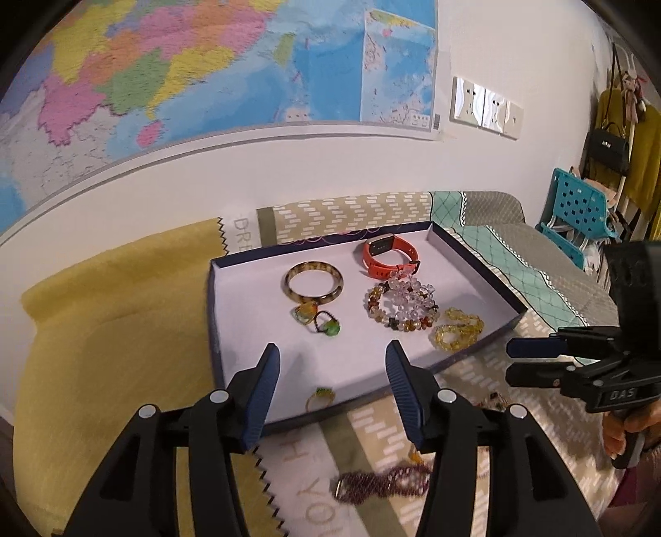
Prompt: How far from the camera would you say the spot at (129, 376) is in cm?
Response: 17.1

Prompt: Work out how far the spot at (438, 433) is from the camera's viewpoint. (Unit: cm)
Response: 6.3

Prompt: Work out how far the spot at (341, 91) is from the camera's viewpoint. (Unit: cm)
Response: 26.0

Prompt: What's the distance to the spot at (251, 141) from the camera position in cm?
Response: 26.6

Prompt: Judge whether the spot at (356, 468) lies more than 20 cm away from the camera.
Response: nope

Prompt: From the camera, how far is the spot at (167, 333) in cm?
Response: 21.4

